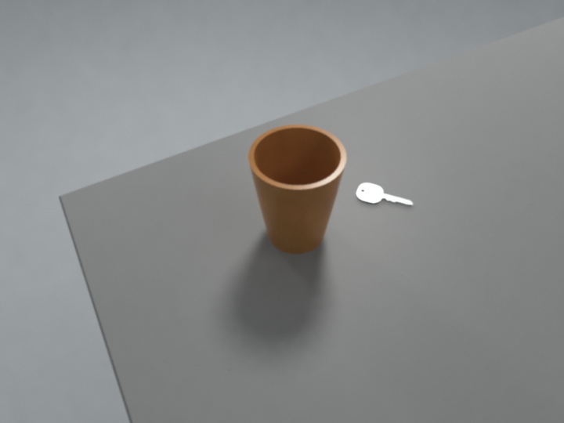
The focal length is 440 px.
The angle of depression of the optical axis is 48°.
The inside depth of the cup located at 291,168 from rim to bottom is 9 cm.
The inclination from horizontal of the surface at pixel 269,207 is 83°.
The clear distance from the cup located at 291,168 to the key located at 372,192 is 5 cm.
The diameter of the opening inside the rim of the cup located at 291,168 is 7 cm.
